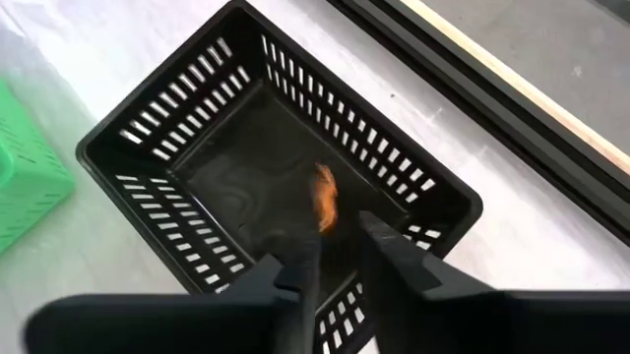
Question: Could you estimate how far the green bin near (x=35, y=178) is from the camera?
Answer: 17.0 cm.

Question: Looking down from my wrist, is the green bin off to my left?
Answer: Yes.

